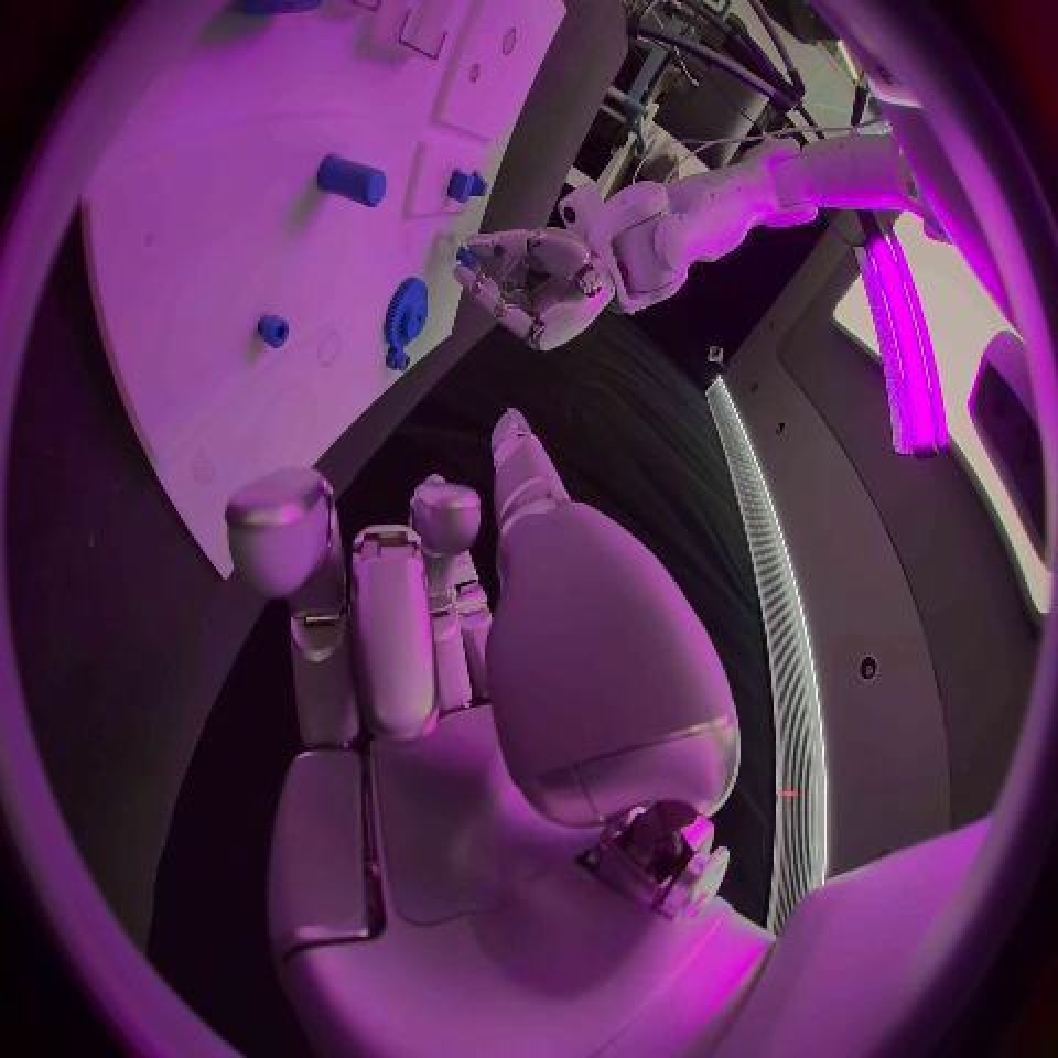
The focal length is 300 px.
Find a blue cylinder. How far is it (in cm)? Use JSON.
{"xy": [274, 329], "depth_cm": 10.8}
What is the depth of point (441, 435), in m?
0.84
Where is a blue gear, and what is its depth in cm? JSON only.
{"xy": [406, 318], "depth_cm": 25.2}
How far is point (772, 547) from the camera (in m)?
1.55
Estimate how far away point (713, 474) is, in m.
1.82
